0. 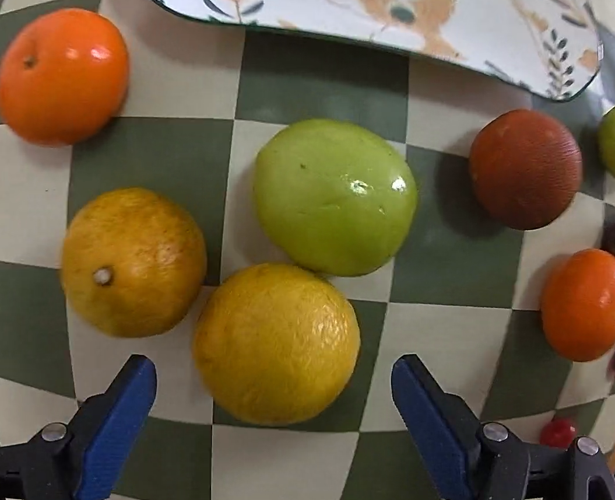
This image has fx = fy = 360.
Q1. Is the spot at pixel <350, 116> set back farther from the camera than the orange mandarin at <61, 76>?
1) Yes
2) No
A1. 1

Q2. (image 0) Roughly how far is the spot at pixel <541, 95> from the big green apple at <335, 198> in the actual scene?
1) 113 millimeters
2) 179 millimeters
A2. 1

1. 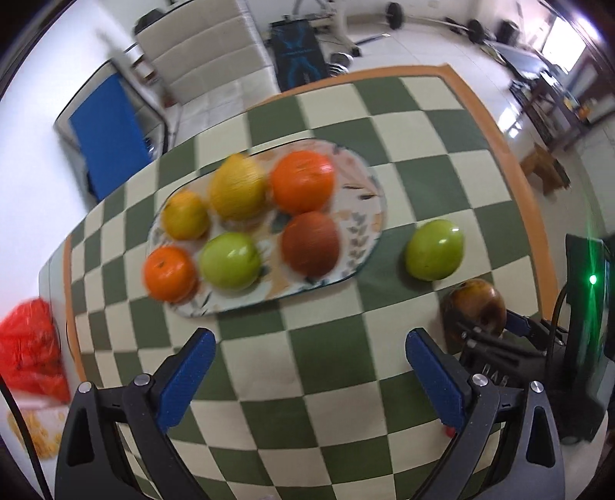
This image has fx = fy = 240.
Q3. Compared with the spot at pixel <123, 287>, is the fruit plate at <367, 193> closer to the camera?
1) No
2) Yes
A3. 2

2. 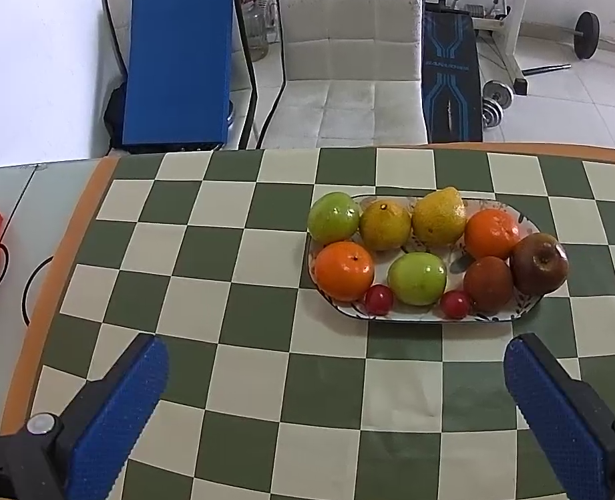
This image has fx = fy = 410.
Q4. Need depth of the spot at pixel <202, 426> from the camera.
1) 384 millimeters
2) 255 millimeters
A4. 1

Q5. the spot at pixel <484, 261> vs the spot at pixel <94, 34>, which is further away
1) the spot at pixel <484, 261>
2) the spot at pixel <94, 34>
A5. 2

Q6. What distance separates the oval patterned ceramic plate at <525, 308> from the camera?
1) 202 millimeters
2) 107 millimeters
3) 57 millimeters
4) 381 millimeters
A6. 4

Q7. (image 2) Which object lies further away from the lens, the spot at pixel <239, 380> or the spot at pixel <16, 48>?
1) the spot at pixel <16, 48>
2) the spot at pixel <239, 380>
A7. 1

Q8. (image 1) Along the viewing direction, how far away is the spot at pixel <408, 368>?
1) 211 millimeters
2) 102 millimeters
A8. 1

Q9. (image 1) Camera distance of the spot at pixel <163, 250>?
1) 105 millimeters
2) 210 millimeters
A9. 2

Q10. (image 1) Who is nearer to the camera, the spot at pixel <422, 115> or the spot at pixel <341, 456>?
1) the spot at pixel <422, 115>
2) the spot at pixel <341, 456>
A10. 2

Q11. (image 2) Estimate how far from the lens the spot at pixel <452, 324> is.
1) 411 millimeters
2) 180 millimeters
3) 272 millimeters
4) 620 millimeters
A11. 1

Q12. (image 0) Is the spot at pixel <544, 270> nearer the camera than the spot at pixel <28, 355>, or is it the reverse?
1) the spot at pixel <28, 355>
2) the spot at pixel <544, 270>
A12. 1

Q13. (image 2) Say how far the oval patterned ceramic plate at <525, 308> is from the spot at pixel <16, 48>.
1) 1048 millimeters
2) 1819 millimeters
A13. 1

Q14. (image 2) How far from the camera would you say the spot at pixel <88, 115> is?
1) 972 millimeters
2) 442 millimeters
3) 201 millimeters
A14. 1

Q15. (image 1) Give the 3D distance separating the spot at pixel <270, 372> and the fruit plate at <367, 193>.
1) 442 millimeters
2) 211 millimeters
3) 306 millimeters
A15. 2

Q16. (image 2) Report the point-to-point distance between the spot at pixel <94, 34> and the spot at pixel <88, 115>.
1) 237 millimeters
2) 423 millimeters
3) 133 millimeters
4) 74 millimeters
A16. 1

